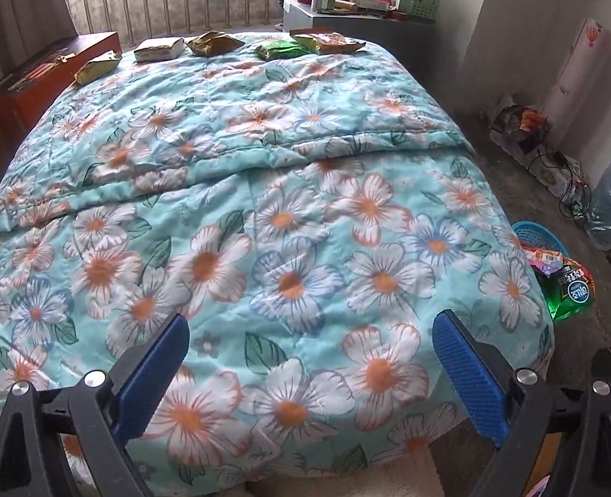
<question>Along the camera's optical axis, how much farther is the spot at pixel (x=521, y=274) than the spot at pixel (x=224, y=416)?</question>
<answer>6.9cm.</answer>
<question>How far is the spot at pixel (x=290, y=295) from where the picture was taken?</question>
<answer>Roughly 20.8cm from the viewpoint.</answer>
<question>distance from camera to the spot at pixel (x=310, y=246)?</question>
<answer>Maybe 23.0cm.</answer>
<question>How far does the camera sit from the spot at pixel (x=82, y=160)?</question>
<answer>It's about 24.9cm away.</answer>
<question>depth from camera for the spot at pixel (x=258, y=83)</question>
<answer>34.3cm.</answer>
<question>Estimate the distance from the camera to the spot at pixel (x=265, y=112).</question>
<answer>It's roughly 30.9cm from the lens.</answer>
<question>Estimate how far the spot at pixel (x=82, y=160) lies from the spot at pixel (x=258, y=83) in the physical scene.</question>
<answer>My estimate is 23.1cm.</answer>
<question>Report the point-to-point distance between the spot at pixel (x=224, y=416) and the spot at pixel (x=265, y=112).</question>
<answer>The distance is about 29.1cm.</answer>
